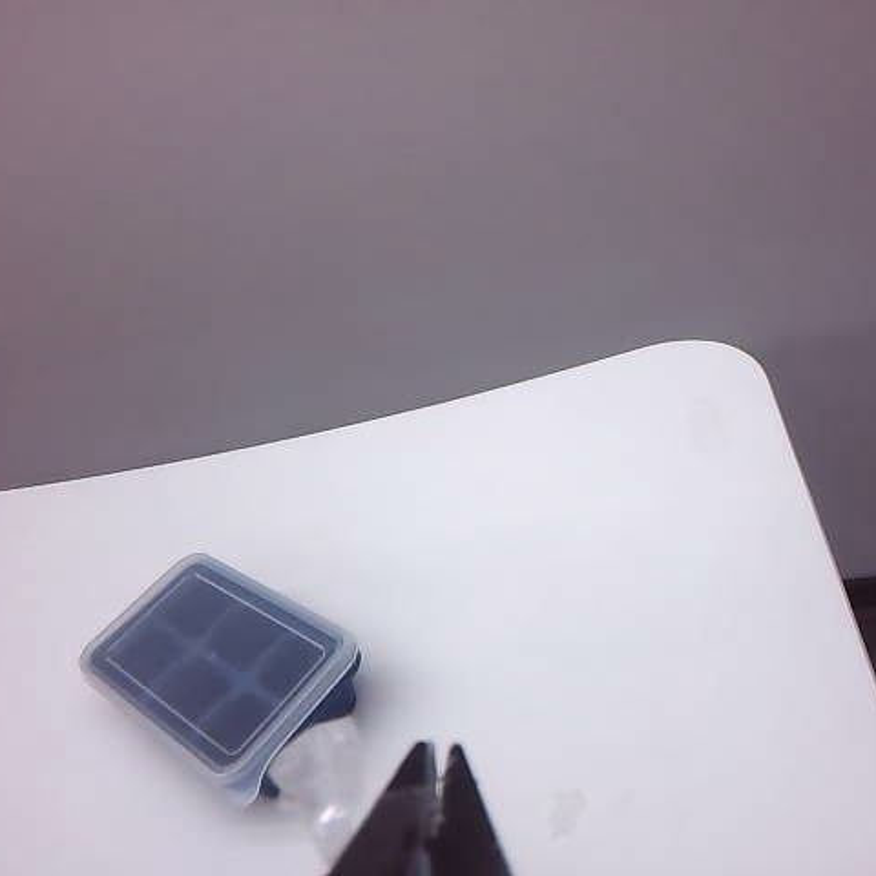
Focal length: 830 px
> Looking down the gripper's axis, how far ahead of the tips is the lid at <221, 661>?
172 millimetres
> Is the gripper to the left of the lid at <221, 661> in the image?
no
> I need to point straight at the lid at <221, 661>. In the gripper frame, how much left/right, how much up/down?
left by 111 millimetres, then down by 169 millimetres
